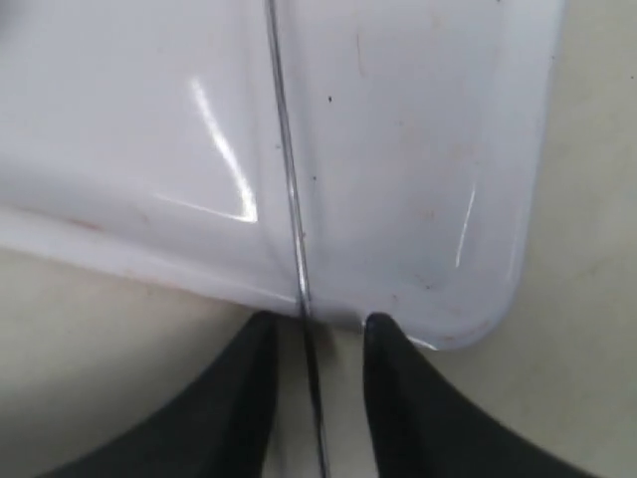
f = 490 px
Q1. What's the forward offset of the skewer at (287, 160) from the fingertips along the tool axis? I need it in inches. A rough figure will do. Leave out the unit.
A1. 1

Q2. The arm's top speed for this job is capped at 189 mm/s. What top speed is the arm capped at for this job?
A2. 189 mm/s

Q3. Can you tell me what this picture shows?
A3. A close-up of a thin metal rod lying across the rim of a whitish plastic tray, with two dark gripper fingers on either side of the rod.

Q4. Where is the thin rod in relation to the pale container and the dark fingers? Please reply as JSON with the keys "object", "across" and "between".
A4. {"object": "thin metal rod", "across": "rim of the whitish plastic tray", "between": "two dark gripper fingers"}

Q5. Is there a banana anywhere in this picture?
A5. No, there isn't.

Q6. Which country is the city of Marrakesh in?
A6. Marrakesh is in Morocco.

